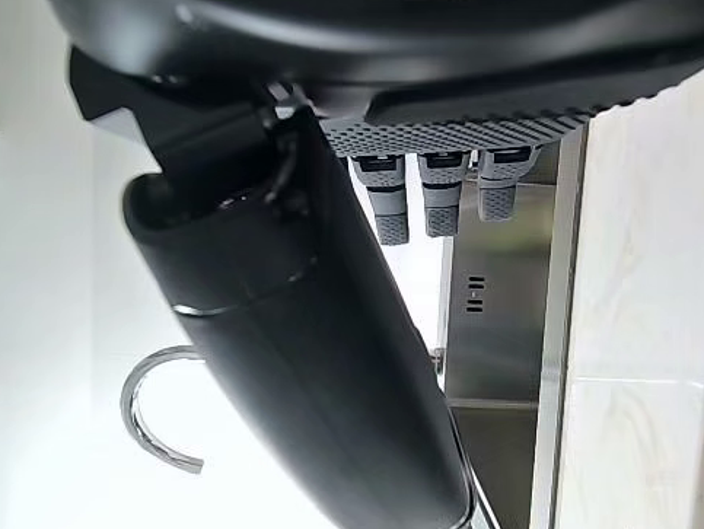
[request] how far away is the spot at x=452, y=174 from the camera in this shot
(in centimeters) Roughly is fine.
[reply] Roughly 15 centimetres from the viewpoint.
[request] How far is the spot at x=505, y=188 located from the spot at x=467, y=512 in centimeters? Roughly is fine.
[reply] Around 11 centimetres, point to point.
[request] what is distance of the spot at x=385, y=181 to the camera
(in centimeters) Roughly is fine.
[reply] Estimated at 15 centimetres.
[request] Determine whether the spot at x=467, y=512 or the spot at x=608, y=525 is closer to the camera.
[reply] The spot at x=467, y=512 is closer.
